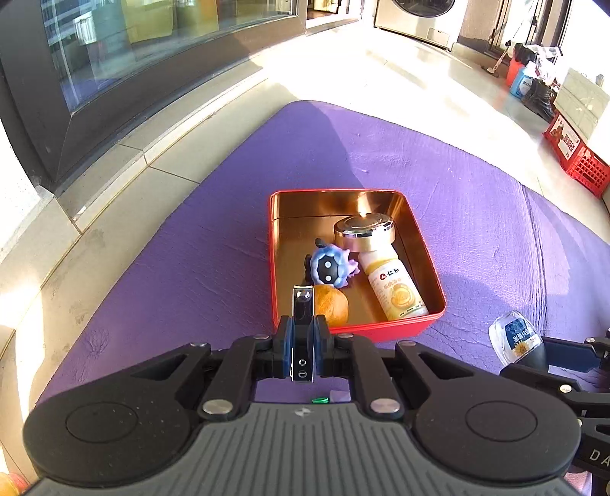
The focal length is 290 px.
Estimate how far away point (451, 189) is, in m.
0.463
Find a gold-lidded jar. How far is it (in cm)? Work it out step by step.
Pixel: (365, 231)
Edge pixels: (334, 236), (394, 229)
Apparent size = √((394 - 334)² + (236 - 229)²) = 60 px
True size ≈ 6.9 cm
Distance from the camera = focal length × true size / apparent size = 290 × 6.9 / 60 = 33.4 cm
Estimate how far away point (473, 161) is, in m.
0.530
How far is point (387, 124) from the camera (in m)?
0.571
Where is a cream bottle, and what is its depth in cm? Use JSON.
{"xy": [397, 293], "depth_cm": 28.5}
